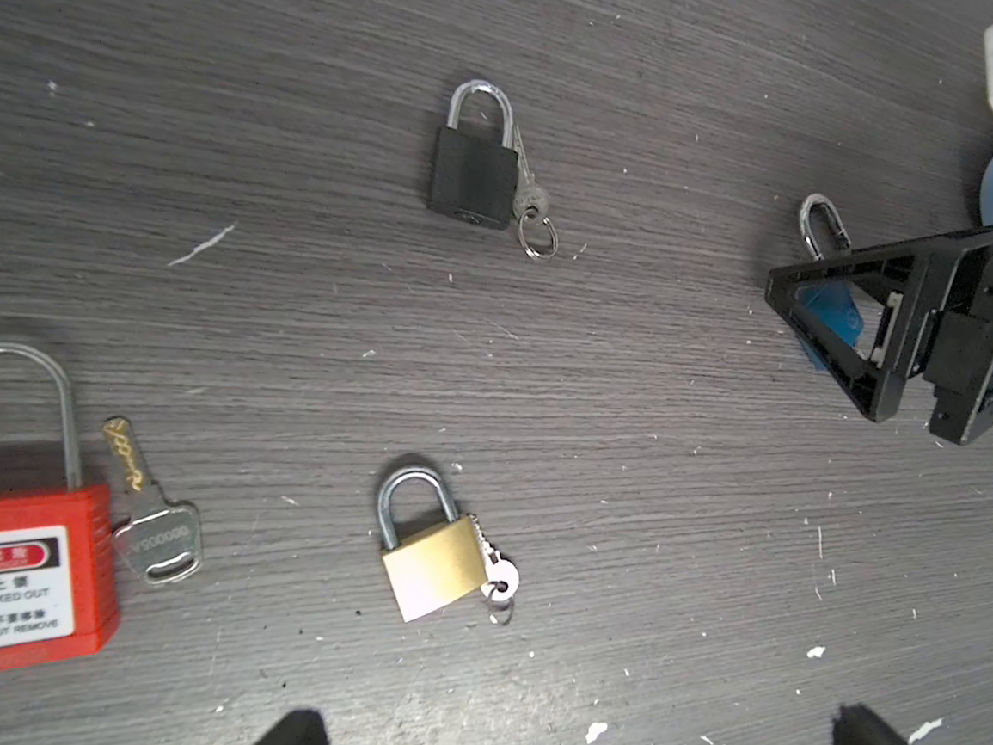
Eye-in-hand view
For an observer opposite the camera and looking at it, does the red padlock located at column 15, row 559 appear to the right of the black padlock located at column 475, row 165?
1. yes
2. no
1.
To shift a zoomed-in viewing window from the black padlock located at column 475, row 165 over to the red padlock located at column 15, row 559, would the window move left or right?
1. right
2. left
2.
